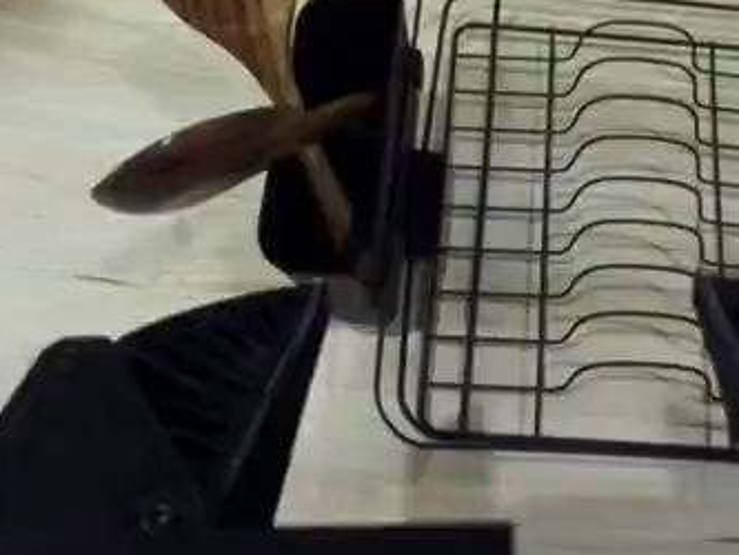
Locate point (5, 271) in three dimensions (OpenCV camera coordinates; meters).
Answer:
(-0.211, -0.005, 0.520)

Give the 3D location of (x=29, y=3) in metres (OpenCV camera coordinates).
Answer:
(-0.227, -0.187, 0.581)

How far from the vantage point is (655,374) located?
1.526 ft

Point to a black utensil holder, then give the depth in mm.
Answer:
(347, 167), 449 mm

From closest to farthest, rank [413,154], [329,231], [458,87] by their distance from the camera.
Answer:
[329,231] → [413,154] → [458,87]

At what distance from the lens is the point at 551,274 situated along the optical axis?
1.605 feet

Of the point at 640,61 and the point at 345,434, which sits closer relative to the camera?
the point at 345,434

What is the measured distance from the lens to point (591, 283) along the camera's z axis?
0.49 metres

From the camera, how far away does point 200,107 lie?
54.5 centimetres

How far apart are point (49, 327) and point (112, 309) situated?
0.04 metres

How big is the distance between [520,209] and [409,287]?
0.09 m

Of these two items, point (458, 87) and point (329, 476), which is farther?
point (458, 87)

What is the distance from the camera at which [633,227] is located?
0.49 meters

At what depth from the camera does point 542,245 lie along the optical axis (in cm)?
49.4

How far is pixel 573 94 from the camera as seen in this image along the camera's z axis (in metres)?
0.53

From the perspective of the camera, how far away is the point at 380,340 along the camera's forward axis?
0.48 meters

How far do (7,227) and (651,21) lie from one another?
43.7 cm

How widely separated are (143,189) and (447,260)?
0.817ft
